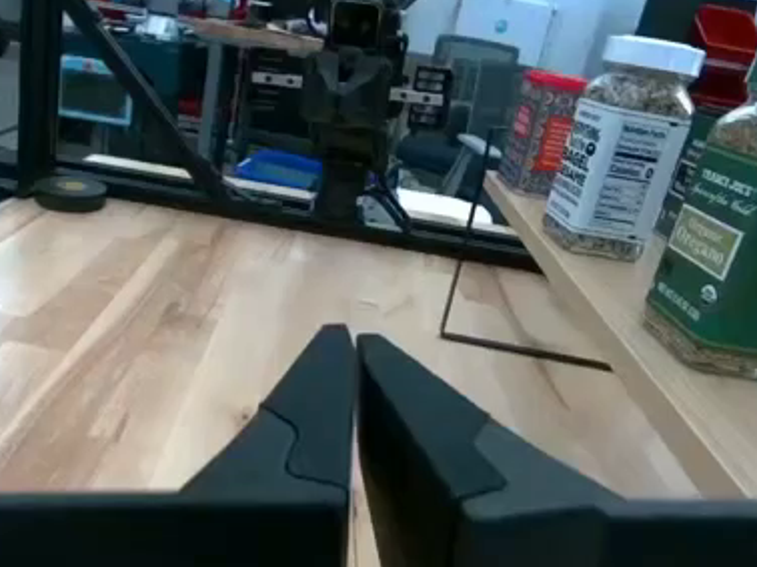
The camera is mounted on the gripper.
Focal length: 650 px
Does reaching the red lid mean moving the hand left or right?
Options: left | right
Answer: right
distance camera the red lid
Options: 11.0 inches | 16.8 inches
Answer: 16.8 inches
